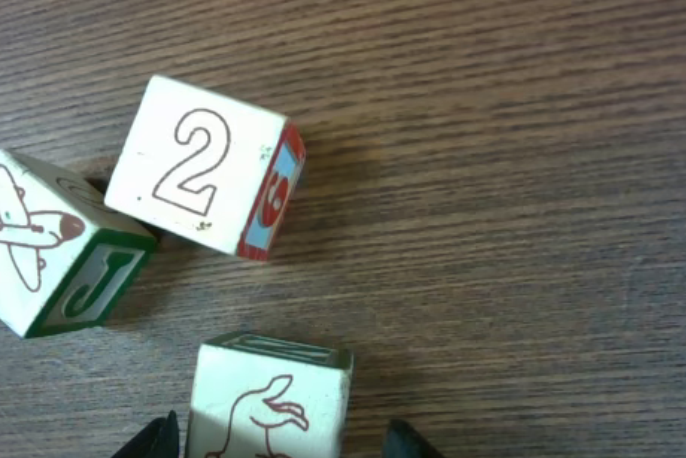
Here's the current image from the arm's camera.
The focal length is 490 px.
Q: If the robot turns its camera a little to the left, does the airplane cube near 38,248 move toward the middle of the view?
A: yes
Q: If you pan a magnifier downward starting at the photo's top edge, which of the cream wooden letter cube near 273,384 or the airplane cube near 38,248 does it pass over first?
A: the airplane cube
Q: To help someone find the cream wooden letter cube near 273,384, should I tell them to look right of the airplane cube near 38,248 in the image?
A: yes
